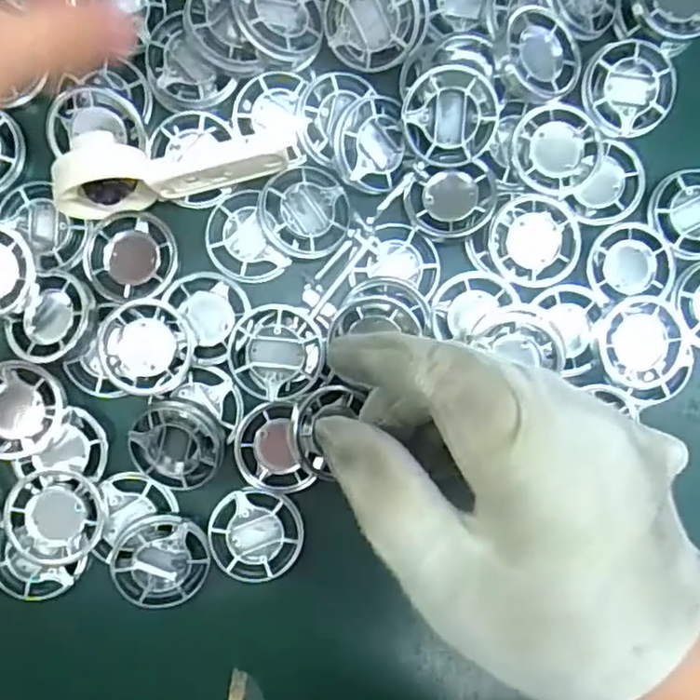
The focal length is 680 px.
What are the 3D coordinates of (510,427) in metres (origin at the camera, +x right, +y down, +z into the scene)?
(0.042, 0.020, 0.177)

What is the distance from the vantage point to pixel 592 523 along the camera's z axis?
175mm

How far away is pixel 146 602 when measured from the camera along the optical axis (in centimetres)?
27.5

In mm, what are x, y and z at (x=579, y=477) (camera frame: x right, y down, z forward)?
(60, 33, 177)

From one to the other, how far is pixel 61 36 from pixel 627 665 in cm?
23.3

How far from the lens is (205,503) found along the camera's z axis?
28.8 cm

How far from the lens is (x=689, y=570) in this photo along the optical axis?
19.9cm

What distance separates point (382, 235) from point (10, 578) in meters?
0.210

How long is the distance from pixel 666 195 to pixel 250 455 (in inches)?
8.29

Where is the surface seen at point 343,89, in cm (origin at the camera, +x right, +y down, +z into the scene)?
(-0.3, -10.8, 28.1)

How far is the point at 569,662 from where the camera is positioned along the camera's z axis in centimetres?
18.4

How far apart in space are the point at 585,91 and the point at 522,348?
11.2 cm

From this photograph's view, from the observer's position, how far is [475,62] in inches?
11.06

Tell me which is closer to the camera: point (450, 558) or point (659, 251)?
point (450, 558)

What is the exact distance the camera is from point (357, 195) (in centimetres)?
28.6

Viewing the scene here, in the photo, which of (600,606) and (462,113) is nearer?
(600,606)

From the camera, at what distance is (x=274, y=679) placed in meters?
0.288

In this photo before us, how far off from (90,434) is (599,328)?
216 millimetres

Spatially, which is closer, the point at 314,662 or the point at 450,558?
the point at 450,558

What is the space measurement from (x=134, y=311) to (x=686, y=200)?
0.240 metres

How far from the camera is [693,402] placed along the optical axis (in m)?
0.300
